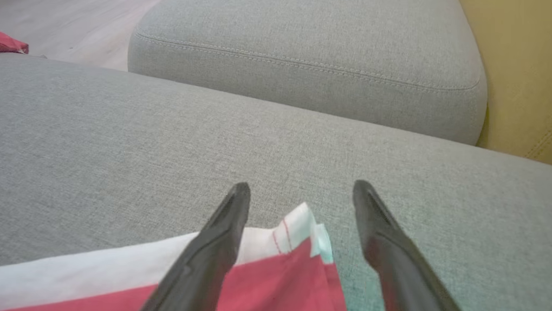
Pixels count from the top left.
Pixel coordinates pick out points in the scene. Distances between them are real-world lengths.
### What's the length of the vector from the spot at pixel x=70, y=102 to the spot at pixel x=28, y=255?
14.8 cm.

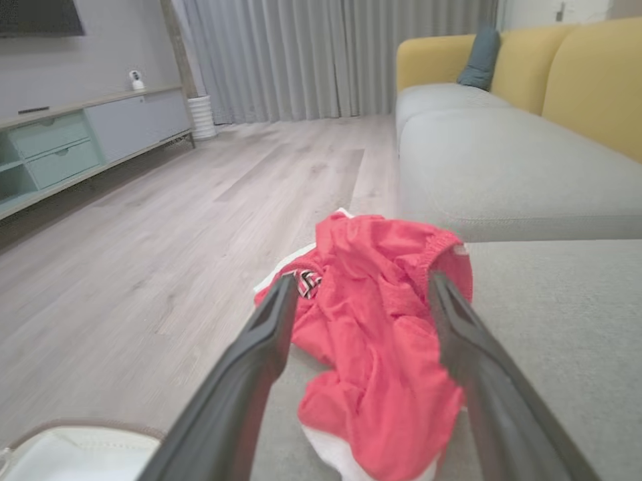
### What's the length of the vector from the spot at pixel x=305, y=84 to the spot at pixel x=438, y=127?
288.1 cm.

